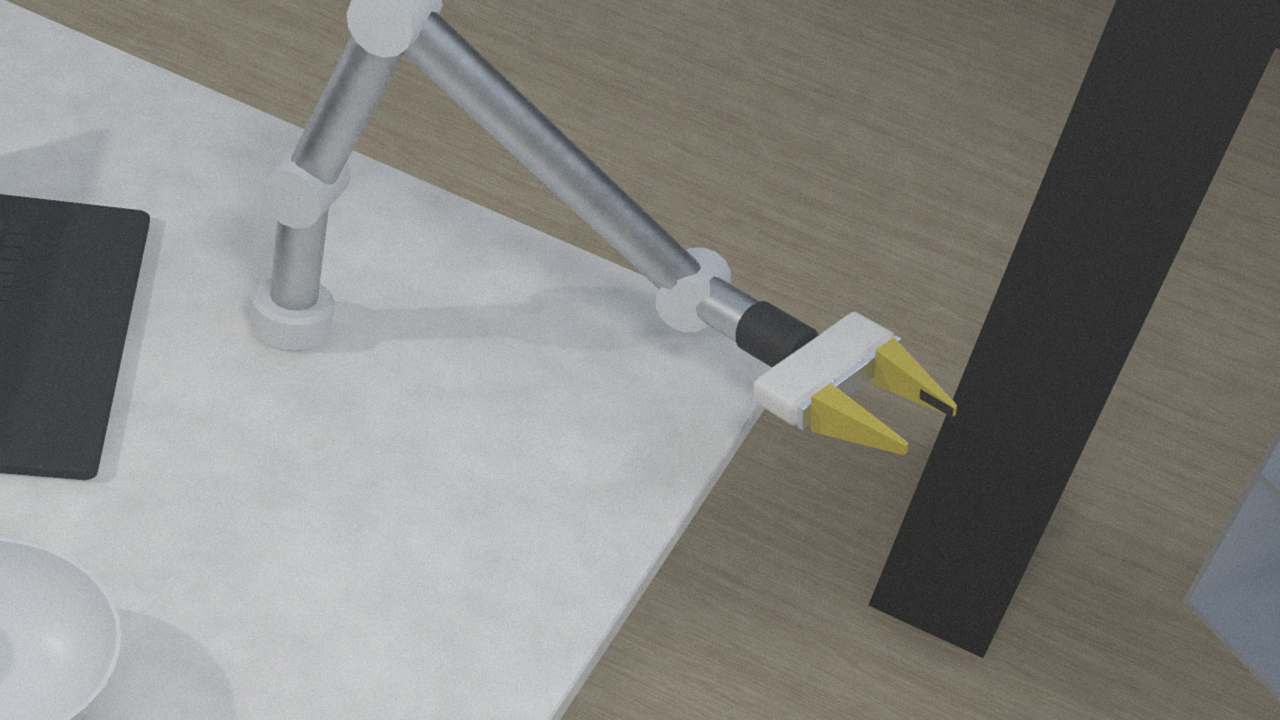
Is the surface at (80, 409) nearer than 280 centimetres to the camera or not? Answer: yes
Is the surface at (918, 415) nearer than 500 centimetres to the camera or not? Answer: yes
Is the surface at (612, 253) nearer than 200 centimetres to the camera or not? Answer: no
